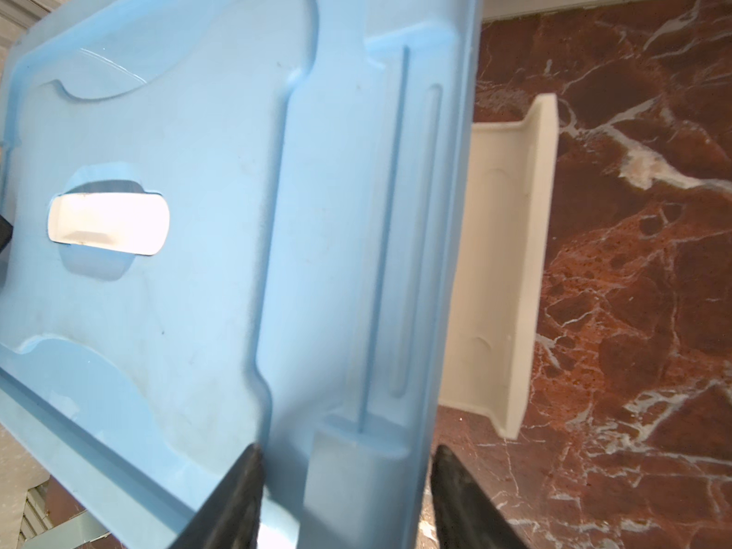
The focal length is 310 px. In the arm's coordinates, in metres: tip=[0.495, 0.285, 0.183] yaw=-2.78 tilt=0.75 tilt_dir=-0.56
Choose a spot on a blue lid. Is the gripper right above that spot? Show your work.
Blue lid: pixel (288, 116)
Where the gripper would land: (339, 458)
Offset right in the picture: about -0.012 m
Offset up in the picture: about 0.100 m
Picture right, in the arm's axes = (cos(yaw), sin(yaw)) = (cos(-2.78), sin(-2.78)) = (-0.935, -0.354)
Picture up, in the arm's axes = (-sin(yaw), cos(yaw)) = (0.354, -0.935)
Move = offset right * picture right + offset up * picture up = -0.012 * (-0.935, -0.354) + 0.100 * (0.354, -0.935) = (0.047, -0.089) m
Target = tip + move = (0.495, 0.285) + (0.047, -0.089) = (0.542, 0.196) m
Length of the move = sqrt(0.047^2 + (-0.089)^2) = 0.101 m
Lined up (within 0.02 m)? 0.101 >= 0.02, so no
